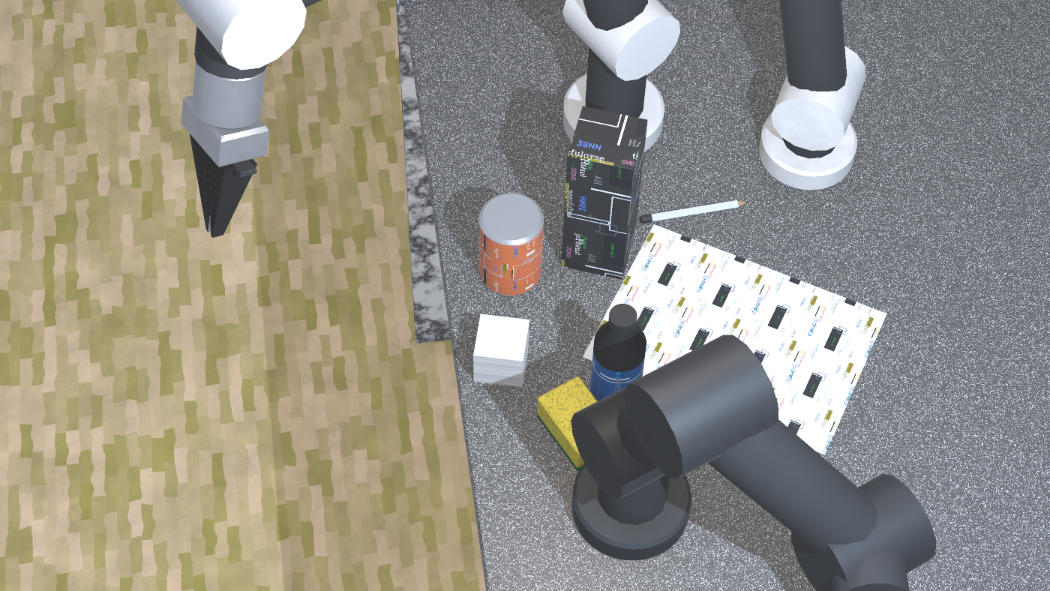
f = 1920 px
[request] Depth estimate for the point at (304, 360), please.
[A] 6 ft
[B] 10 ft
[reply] [B] 10 ft
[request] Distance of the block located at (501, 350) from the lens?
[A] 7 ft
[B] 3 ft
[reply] [A] 7 ft
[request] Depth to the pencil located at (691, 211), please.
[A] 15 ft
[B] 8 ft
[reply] [B] 8 ft
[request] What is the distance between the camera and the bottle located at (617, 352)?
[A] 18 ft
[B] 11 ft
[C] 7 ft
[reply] [C] 7 ft
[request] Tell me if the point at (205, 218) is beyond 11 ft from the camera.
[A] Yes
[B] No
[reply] [B] No
